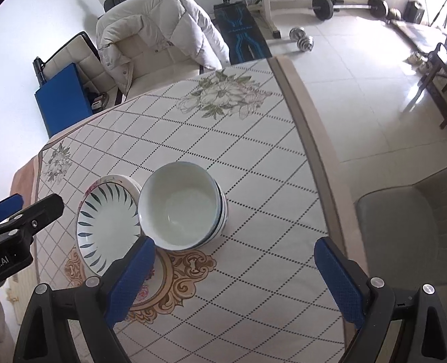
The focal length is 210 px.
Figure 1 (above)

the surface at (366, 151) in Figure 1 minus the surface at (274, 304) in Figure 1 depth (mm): 714
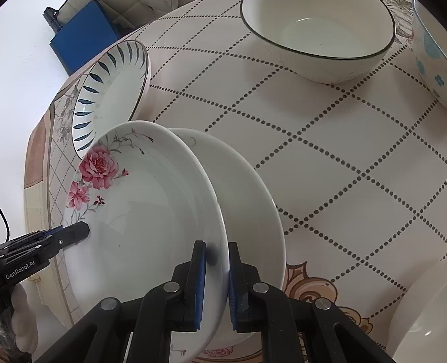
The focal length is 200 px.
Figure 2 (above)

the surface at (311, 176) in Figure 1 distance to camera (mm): 322
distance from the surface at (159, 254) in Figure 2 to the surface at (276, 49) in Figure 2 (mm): 175
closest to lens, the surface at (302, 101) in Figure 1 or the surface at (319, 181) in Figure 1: surface at (319, 181) in Figure 1
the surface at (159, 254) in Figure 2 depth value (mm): 156
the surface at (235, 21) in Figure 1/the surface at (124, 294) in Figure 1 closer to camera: surface at (124, 294) in Figure 1
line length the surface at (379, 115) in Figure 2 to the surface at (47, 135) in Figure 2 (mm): 663
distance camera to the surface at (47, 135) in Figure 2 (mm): 392
